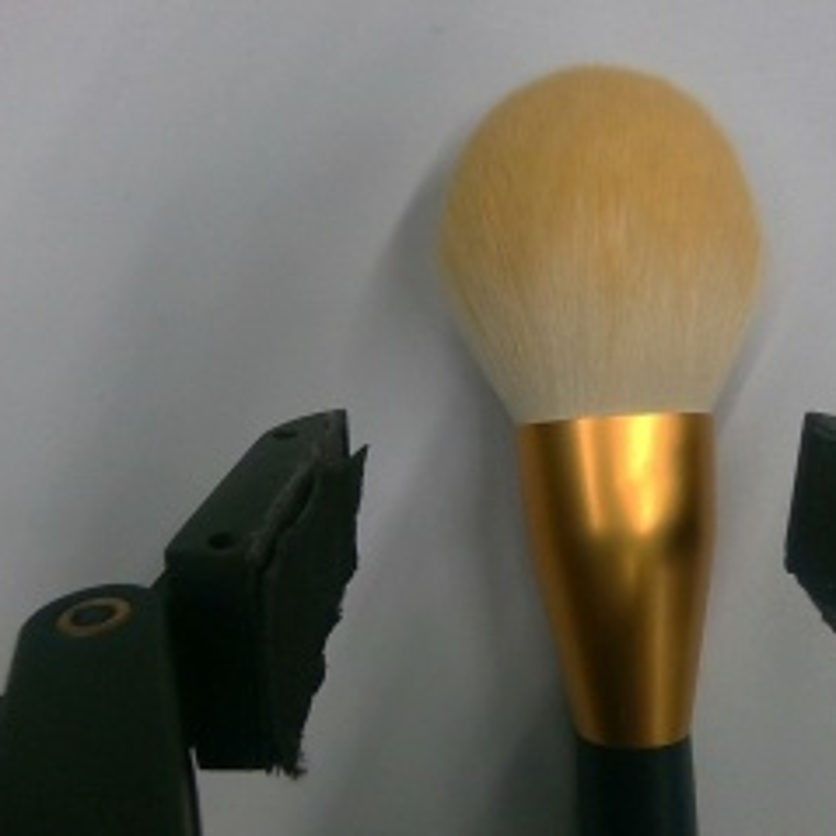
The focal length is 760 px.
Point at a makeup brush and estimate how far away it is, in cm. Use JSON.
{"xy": [596, 229], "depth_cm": 9.8}
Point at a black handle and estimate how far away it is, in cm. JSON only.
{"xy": [638, 799], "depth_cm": 10.6}
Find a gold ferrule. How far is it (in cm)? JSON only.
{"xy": [617, 470], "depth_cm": 10.5}
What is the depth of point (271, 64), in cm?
13.6
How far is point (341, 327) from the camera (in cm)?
13.2
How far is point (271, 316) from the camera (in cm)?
13.2
